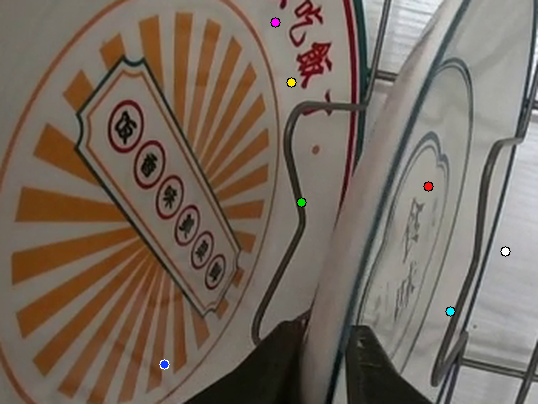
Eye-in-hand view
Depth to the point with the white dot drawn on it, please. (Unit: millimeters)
approximately 256 mm
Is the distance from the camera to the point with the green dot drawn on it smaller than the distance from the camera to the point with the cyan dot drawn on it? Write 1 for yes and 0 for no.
1
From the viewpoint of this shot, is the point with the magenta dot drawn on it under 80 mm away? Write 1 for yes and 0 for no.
0
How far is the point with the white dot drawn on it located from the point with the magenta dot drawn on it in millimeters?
approximately 142 mm
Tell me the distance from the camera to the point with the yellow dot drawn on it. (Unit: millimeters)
approximately 205 mm
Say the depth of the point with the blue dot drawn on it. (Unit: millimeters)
approximately 190 mm
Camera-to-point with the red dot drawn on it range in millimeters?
approximately 198 mm
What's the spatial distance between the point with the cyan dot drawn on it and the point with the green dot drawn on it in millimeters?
approximately 89 mm
